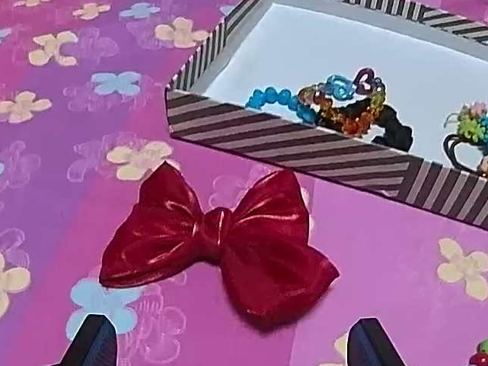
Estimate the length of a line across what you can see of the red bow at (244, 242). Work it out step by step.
True size: about 10.5 cm
Opposite edges: (131, 211), (335, 267)
Size in the image = sqrt((335 - 131)^2 + (267 - 211)^2) = 212 px
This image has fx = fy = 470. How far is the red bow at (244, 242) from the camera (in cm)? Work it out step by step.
Distance = focal length * true size / size in the image = 470 * 10.5 / 212 = 23.3 cm
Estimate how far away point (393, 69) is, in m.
0.358
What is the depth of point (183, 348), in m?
0.203
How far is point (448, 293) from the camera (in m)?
0.223
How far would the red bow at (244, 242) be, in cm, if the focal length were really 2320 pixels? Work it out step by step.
Distance = focal length * true size / size in the image = 2320 * 10.5 / 212 = 114.9 cm
